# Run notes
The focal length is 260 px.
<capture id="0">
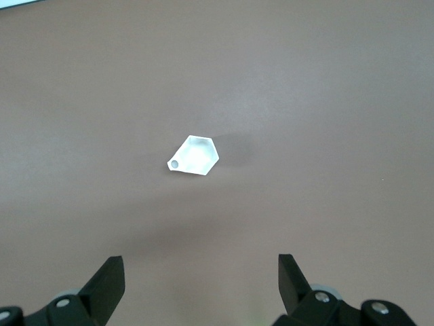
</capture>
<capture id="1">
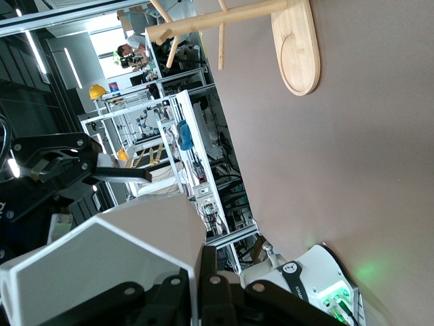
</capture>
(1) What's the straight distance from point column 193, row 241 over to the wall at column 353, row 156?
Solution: The distance separating point column 193, row 241 and the wall at column 353, row 156 is roughly 456 millimeters.
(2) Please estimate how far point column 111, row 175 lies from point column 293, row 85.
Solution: The estimated distance from point column 293, row 85 to point column 111, row 175 is 470 millimeters.
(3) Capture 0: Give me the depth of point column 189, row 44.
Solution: The depth of point column 189, row 44 is 611 millimeters.
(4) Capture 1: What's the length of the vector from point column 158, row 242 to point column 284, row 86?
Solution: The actual distance between point column 158, row 242 and point column 284, row 86 is close to 611 millimeters.
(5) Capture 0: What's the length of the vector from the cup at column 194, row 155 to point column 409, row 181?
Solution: The Euclidean distance from the cup at column 194, row 155 to point column 409, row 181 measures 522 millimeters.
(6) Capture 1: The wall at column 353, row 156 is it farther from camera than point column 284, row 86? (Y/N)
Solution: N
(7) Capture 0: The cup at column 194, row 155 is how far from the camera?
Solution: The distance between the lens and the cup at column 194, row 155 is 622 millimeters.
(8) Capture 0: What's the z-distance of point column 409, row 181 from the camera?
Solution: Along the camera's viewing axis, point column 409, row 181 is 630 millimeters out.
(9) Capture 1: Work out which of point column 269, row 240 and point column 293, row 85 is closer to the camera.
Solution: Out of point column 269, row 240 and point column 293, row 85, closest to the camera is point column 293, row 85.
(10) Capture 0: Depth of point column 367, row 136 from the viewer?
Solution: Point column 367, row 136 lies at roughly 622 millimeters from the camera.
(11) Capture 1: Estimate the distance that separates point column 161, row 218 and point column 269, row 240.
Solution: Between point column 161, row 218 and point column 269, row 240, the distance is 1184 millimeters.
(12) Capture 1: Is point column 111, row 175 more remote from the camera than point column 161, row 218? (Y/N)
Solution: Y
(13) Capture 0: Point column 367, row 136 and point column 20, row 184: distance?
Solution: As the crow flies, point column 367, row 136 to point column 20, row 184 is 861 millimeters.
